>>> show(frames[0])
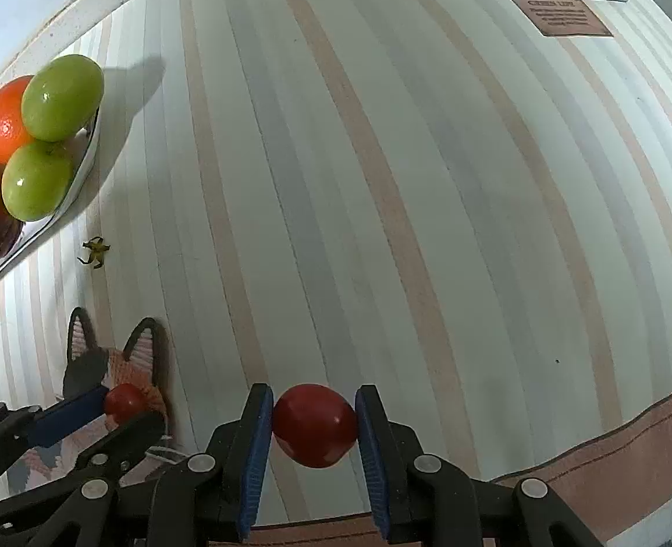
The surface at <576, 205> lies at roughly 151 millimetres from the camera.
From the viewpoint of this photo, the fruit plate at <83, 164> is 185 millimetres away.
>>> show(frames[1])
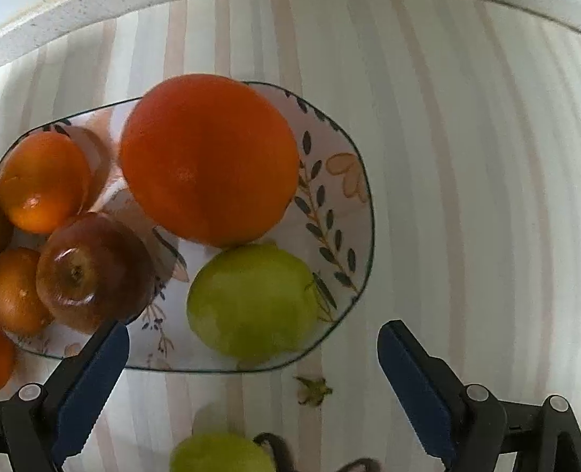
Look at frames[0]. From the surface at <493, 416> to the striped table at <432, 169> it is 119 millimetres.
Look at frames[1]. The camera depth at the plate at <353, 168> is 165 millimetres.
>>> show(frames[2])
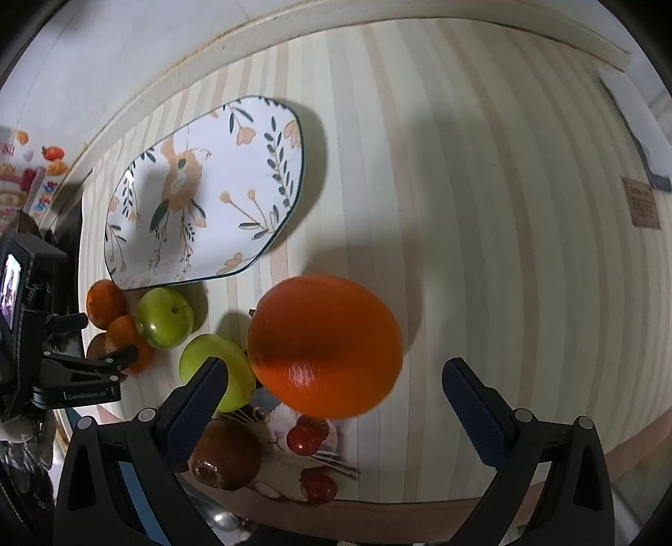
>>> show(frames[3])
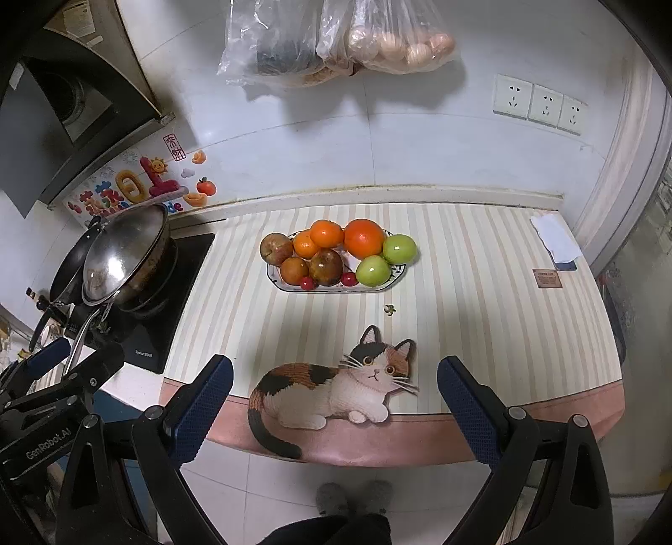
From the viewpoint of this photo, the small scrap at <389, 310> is 448 millimetres away.
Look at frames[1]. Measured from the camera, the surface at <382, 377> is 182 millimetres away.
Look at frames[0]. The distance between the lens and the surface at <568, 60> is 162 millimetres.
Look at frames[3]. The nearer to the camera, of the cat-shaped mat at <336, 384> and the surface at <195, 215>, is the cat-shaped mat at <336, 384>.
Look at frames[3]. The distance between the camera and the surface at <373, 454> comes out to 319 millimetres.
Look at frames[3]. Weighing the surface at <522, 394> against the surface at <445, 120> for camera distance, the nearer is the surface at <522, 394>.
